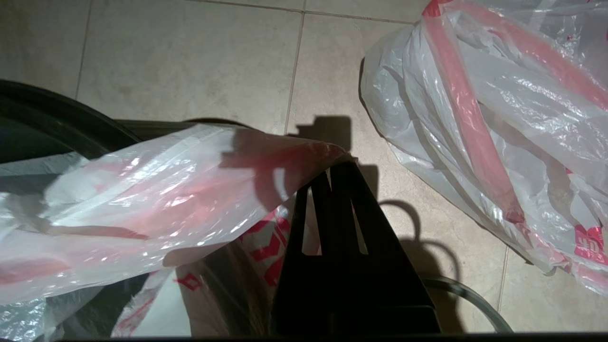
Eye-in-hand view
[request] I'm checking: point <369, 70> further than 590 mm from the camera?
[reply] no
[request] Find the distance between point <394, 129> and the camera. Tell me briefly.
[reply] The camera is 350 mm from point <394, 129>.
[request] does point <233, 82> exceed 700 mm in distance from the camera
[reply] no
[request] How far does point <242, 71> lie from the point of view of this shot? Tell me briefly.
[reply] I'd estimate 396 mm.
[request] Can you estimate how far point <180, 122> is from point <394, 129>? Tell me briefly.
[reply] Best guess: 260 mm.
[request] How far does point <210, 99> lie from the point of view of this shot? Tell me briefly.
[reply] 397 mm, roughly.
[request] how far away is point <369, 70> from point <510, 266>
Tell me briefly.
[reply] ~305 mm
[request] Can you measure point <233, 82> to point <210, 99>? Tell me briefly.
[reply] Looks like 38 mm.
